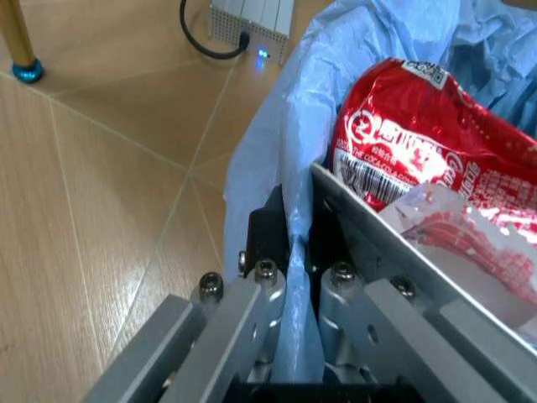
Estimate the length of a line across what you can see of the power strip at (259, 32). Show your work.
True span ≈ 13.3 cm
Endpoints: (210, 32), (289, 32)
Span in the image = 289 - 210 = 79 px
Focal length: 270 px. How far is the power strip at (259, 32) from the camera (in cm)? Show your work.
Depth = focal length × true span / span in the image = 270 × 13.3 / 79 = 45.5 cm
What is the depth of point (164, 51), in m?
0.426
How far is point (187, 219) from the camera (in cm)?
34.7
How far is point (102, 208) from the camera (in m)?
0.328
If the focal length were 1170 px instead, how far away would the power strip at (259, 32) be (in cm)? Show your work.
Depth = focal length × true span / span in the image = 1170 × 13.3 / 79 = 197.0 cm
